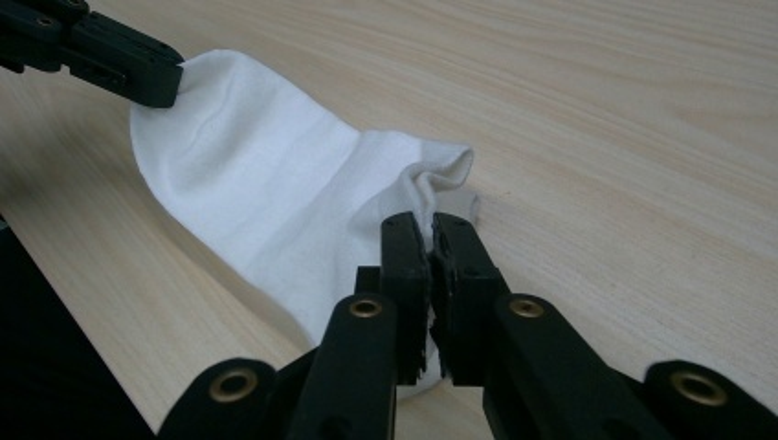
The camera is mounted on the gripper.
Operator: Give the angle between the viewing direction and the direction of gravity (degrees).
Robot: 31 deg.
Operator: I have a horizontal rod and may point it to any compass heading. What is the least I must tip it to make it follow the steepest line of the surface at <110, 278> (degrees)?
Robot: 0 deg.
